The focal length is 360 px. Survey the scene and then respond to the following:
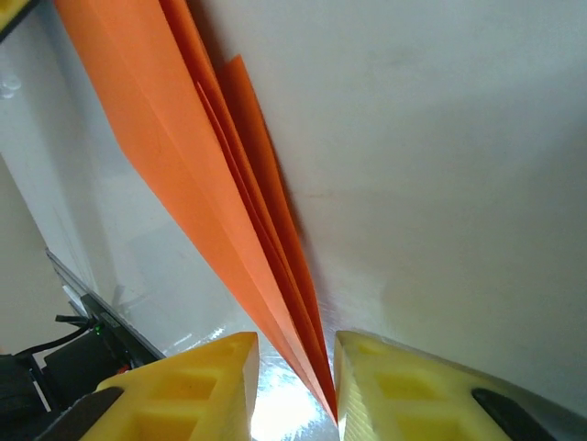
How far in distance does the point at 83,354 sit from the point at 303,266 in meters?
0.349

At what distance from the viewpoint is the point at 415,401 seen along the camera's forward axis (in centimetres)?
6.1

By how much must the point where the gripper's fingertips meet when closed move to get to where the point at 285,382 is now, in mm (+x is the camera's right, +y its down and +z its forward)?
(-4, 27, 41)

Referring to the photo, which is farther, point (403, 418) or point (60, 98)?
point (60, 98)

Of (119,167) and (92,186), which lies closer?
(119,167)

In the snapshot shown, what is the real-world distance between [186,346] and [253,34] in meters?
0.191

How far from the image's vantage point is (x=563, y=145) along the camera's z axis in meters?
0.047

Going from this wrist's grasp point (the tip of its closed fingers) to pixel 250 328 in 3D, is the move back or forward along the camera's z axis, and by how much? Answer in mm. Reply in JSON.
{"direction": "forward", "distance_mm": 45}

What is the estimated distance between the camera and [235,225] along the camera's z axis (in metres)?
0.096

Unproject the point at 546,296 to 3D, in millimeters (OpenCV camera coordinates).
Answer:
(40, 12, 56)

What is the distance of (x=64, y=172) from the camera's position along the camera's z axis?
10.30 inches

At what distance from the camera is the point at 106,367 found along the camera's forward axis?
0.350 meters

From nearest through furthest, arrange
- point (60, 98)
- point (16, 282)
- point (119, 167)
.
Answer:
point (119, 167) → point (60, 98) → point (16, 282)

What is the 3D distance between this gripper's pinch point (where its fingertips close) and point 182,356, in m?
0.031

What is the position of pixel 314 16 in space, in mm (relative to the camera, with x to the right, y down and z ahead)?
(4, -37, 65)

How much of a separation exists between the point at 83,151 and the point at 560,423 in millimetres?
231

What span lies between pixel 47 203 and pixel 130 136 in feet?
1.052

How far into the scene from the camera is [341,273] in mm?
88

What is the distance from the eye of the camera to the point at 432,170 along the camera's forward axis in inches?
2.39

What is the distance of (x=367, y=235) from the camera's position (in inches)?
3.04

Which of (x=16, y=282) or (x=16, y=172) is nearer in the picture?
(x=16, y=172)

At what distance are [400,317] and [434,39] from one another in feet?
0.183

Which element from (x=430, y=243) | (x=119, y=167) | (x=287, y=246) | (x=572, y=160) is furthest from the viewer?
(x=119, y=167)

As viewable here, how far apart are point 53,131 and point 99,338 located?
0.729 feet

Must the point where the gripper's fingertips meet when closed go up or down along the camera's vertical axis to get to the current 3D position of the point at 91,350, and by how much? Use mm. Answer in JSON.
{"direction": "down", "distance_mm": 94}

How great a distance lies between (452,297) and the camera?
68 mm

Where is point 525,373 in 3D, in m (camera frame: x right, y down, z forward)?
(0.042, 0.027, 0.064)
